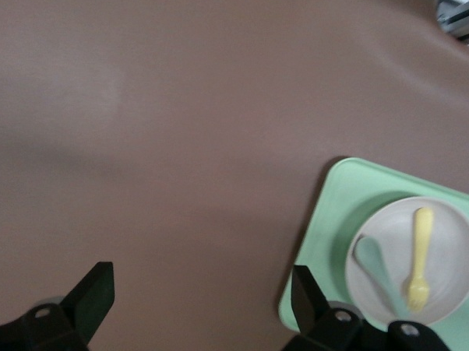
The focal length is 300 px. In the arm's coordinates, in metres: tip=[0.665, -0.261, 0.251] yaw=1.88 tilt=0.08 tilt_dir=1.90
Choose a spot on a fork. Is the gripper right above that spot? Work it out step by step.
Fork: pixel (417, 294)
Where the gripper would land: (199, 197)
Offset right in the picture ≈ 0.303 m
Offset up in the picture ≈ -0.146 m
Picture right, in the arm's axes = (cos(yaw), sin(yaw)) = (cos(1.88), sin(1.88)) = (-0.304, 0.953)
Picture up, in the arm's axes = (-sin(yaw), cos(yaw)) = (-0.953, -0.304)
Move = offset right * picture right + offset up * picture up = 0.303 * (-0.304, 0.953) + (-0.146) * (-0.953, -0.304) = (0.047, 0.333) m
Target = tip + move = (0.665, -0.261) + (0.047, 0.333) = (0.712, 0.072) m
Length of the move = sqrt(0.047^2 + 0.333^2) = 0.336 m
Lined up (within 0.02 m)? 0.336 >= 0.02, so no
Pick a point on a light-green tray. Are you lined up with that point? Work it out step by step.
Light-green tray: pixel (361, 187)
Where the gripper would land: (199, 197)
Offset right in the picture ≈ 0.227 m
Offset up in the picture ≈ 0.007 m
Picture right, in the arm's axes = (cos(yaw), sin(yaw)) = (cos(1.88), sin(1.88)) = (-0.304, 0.953)
Picture up, in the arm's axes = (-sin(yaw), cos(yaw)) = (-0.953, -0.304)
Move = offset right * picture right + offset up * picture up = 0.227 * (-0.304, 0.953) + 0.007 * (-0.953, -0.304) = (-0.076, 0.214) m
Target = tip + move = (0.665, -0.261) + (-0.076, 0.214) = (0.589, -0.047) m
Length of the move = sqrt((-0.076)^2 + 0.214^2) = 0.227 m
Lined up (within 0.02 m)? 0.227 >= 0.02, so no
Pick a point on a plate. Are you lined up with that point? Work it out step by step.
Plate: pixel (389, 226)
Where the gripper would land: (199, 197)
Offset right in the picture ≈ 0.268 m
Offset up in the picture ≈ -0.050 m
Picture right, in the arm's axes = (cos(yaw), sin(yaw)) = (cos(1.88), sin(1.88)) = (-0.304, 0.953)
Picture up, in the arm's axes = (-sin(yaw), cos(yaw)) = (-0.953, -0.304)
Move = offset right * picture right + offset up * picture up = 0.268 * (-0.304, 0.953) + (-0.050) * (-0.953, -0.304) = (-0.034, 0.271) m
Target = tip + move = (0.665, -0.261) + (-0.034, 0.271) = (0.631, 0.010) m
Length of the move = sqrt((-0.034)^2 + 0.271^2) = 0.273 m
Lined up (within 0.02 m)? 0.273 >= 0.02, so no
